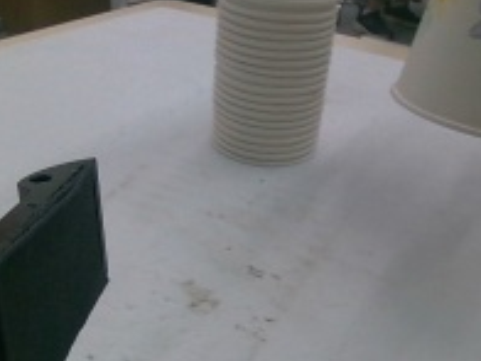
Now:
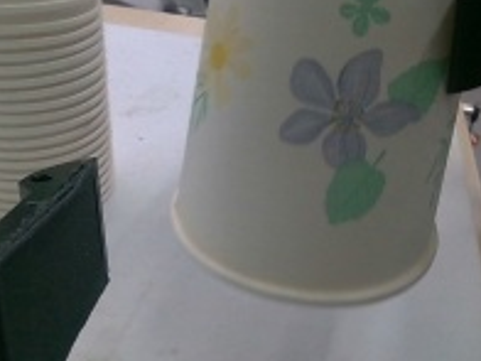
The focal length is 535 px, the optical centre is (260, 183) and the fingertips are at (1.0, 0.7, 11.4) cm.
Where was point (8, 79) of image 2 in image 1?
[274, 52]
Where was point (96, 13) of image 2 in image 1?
[333, 14]
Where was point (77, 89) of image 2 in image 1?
[313, 66]
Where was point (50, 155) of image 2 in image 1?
[286, 111]
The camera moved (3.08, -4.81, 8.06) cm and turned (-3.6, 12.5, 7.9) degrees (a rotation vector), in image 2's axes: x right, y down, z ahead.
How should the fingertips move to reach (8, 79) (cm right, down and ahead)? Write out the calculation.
In image 1: (274, 52)
Lens distortion: small
With the camera's turn undone = (274, 52) rotated by (3.6, -12.5, -7.9) degrees = (134, 20)
Parallax in x = 134 - 8 = 126 px
Pixels from centre = 134 - 260 = -126 px
Depth = (focal length * move right - pixels from centre * move ahead) / parallax = (535 * 3.08 - (-126) * 8.06) / 126 = (1647.8 - (-1015.56)) / 126 = 2663.36 / 126 = 21.1 cm
Right of the camera = (x - centre x) * depth / focal length = (8 - 260) * 21.1 / 535 = -9.9 cm
Down from the camera = (y - centre y) * depth / focal length = (79 - 183) * 21.1 / 535 = -4.1 cm
From the fingertips = (right, down, depth) - fingertips = (-9.9, -4.1, 21.1) - (1.0, 0.7, 11.4) = (-10.9, -4.8, 9.7) cm
If I closed now, would that point be between the fingertips? no
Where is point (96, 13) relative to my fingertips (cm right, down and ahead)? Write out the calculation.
In image 1: (333, 14)
Lens distortion: small
With the camera's turn undone = (333, 14) rotated by (3.6, -12.5, -7.9) degrees = (190, -24)
Parallax in x = 190 - 96 = 94 px
Pixels from centre = 190 - 260 = -70 px
Depth = (focal length * move right - pixels from centre * move ahead) / parallax = (535 * 3.08 - (-70) * 8.06) / 94 = (1647.8 - (-564.2)) / 94 = 2212 / 94 = 23.5 cm
Right of the camera = (x - centre x) * depth / focal length = (96 - 260) * 23.5 / 535 = -7.2 cm
Down from the camera = (y - centre y) * depth / focal length = (13 - 183) * 23.5 / 535 = -7.5 cm
From the fingertips = (right, down, depth) - fingertips = (-7.2, -7.5, 23.5) - (1.0, 0.7, 11.4) = (-8.2, -8.2, 12.1) cm
If I closed now, would that point be between the fingertips? no
